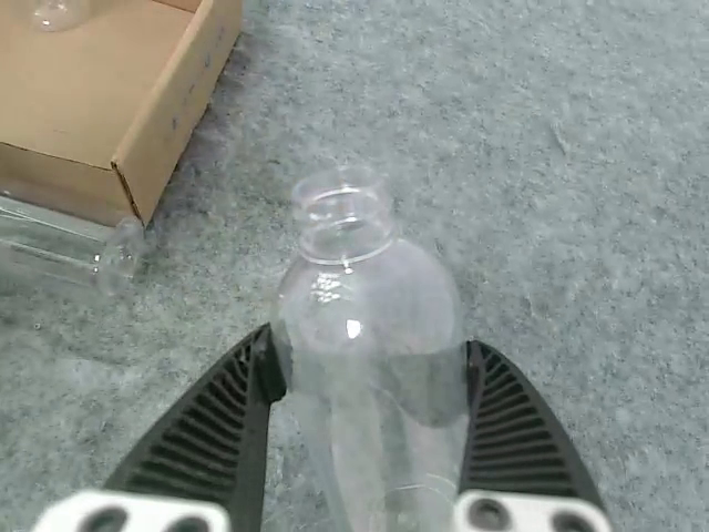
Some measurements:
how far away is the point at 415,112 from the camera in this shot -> Approx. 32.5 cm.
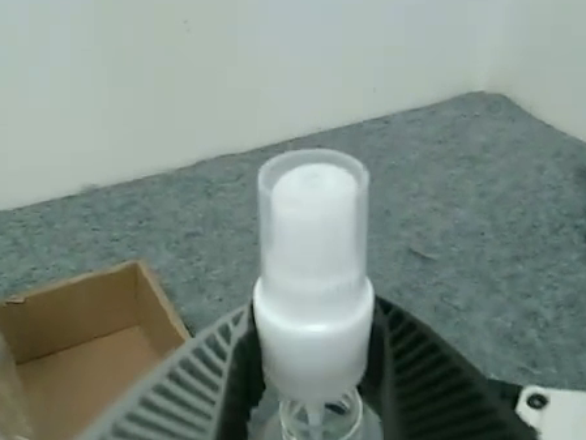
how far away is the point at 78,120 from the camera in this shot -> Approx. 49.1 cm.
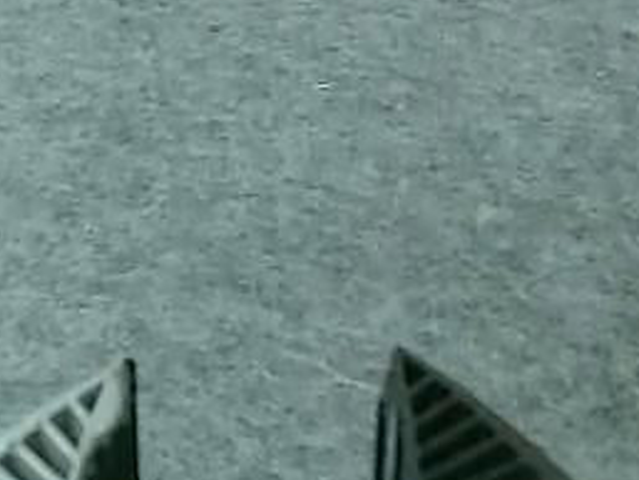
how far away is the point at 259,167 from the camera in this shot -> Approx. 30.1 cm.
